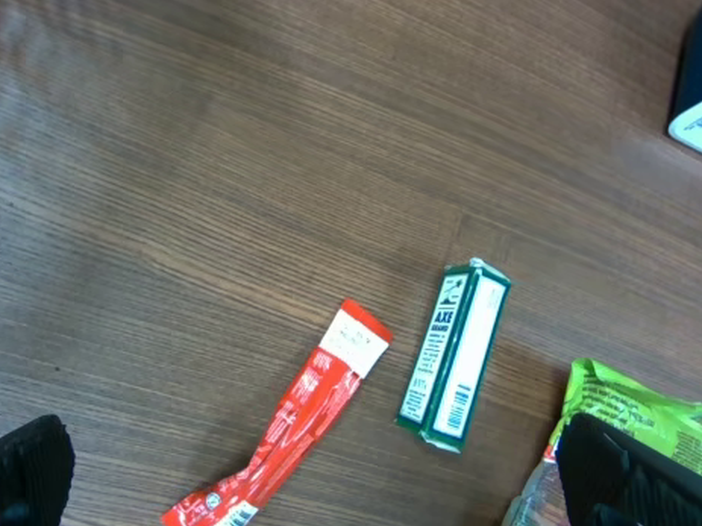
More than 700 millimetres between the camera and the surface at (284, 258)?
no
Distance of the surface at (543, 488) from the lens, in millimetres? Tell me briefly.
Approximately 306 millimetres.
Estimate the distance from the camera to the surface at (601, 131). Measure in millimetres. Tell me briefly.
Roughly 355 millimetres.
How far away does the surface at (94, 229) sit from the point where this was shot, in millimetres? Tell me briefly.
It's about 239 millimetres away.
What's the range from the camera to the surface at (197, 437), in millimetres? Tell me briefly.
Depth: 243 millimetres.
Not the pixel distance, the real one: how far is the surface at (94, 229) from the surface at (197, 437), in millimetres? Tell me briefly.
About 117 millimetres.
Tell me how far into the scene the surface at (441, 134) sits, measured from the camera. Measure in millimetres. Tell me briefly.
Around 312 millimetres.
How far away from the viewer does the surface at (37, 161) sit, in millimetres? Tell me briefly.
234 millimetres, roughly.
